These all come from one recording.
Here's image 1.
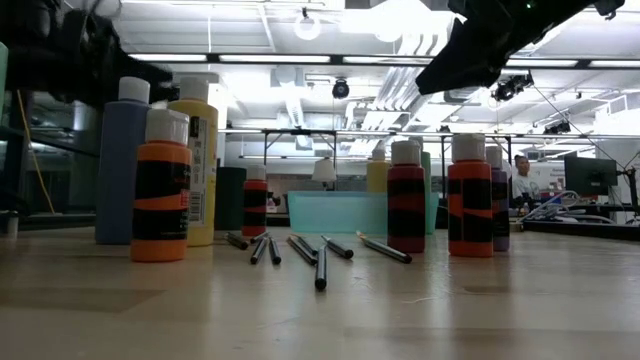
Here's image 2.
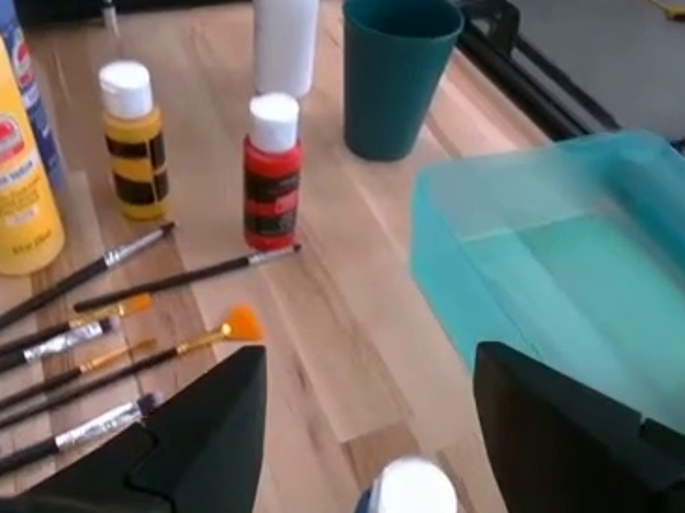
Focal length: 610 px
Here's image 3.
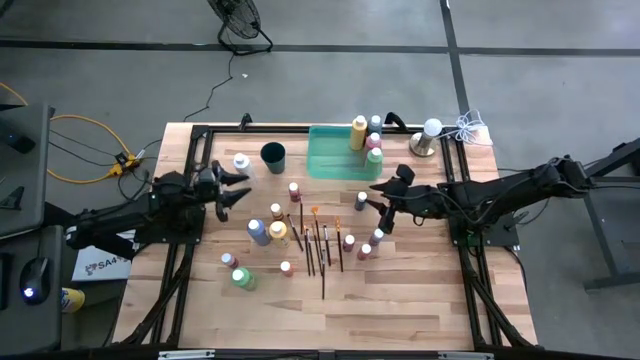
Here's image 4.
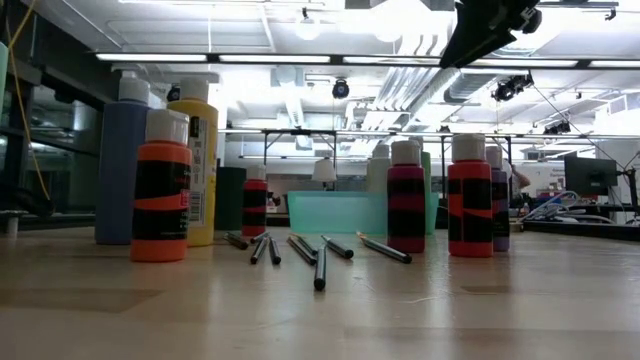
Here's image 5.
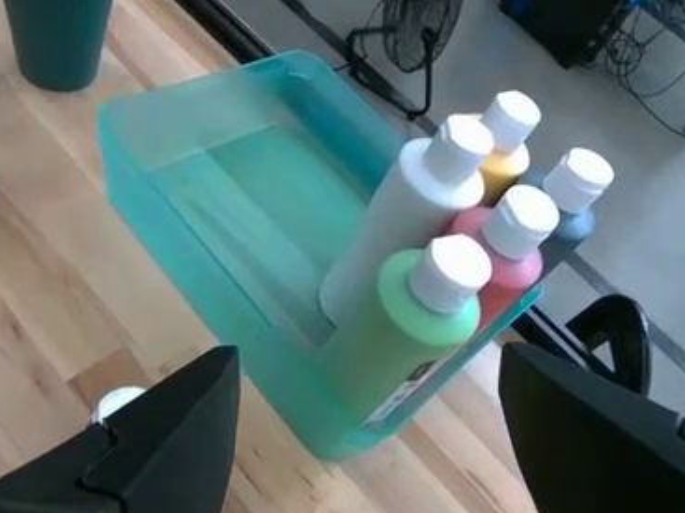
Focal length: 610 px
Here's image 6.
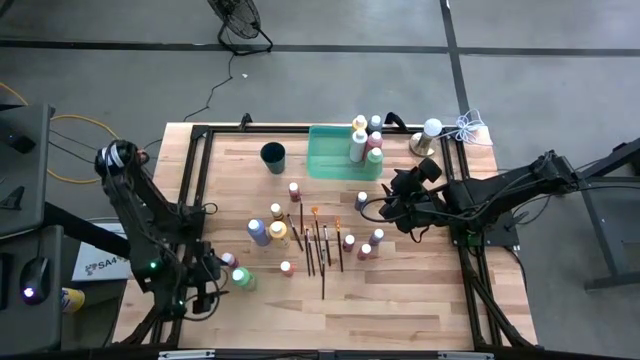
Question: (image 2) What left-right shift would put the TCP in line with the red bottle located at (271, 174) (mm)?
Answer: 41 mm left

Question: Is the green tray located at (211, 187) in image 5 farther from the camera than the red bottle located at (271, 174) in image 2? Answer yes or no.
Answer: yes

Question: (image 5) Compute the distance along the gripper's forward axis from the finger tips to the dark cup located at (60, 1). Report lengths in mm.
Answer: 316 mm

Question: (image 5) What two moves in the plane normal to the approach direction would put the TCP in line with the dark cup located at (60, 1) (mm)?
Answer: 178 mm left / 76 mm up

